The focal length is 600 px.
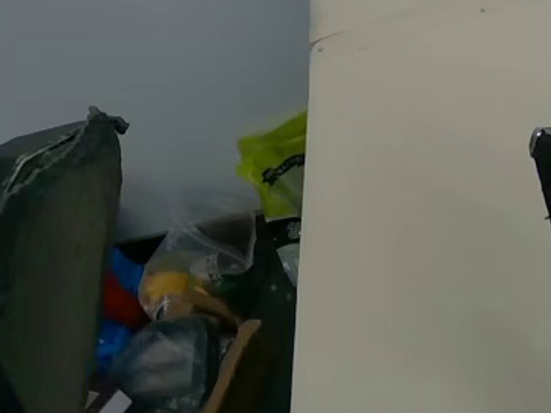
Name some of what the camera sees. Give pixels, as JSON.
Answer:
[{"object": "bench", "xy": [432, 265]}]

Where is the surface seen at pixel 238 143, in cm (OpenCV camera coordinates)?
(-5.2, -9.1, 85.6)

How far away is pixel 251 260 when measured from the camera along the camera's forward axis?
0.978 meters

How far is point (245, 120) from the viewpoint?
83.2 centimetres

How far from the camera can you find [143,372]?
95.2cm

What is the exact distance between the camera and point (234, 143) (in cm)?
85.6

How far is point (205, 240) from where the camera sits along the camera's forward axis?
987 millimetres

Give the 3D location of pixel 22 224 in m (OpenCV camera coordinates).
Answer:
(-0.027, 0.002, 0.065)

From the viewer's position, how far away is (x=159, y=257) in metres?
1.011

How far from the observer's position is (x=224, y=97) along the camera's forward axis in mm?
816

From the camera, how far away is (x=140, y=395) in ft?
3.138
